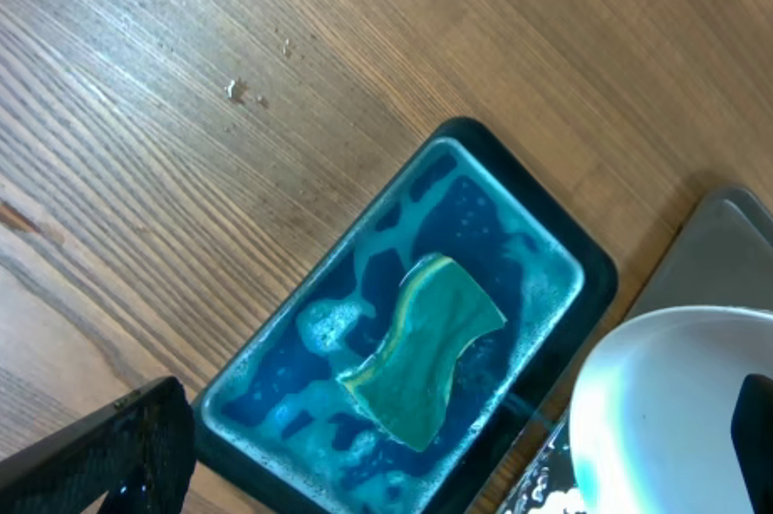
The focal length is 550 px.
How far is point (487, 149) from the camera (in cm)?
41.8
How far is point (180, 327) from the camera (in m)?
0.339
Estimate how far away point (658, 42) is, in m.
0.493
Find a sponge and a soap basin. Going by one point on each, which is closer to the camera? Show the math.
Sponge: at (426, 350), depth ≈ 39.2 cm
Soap basin: at (270, 350), depth ≈ 35.5 cm
Depths: 35.5 < 39.2
Closer to the camera: soap basin
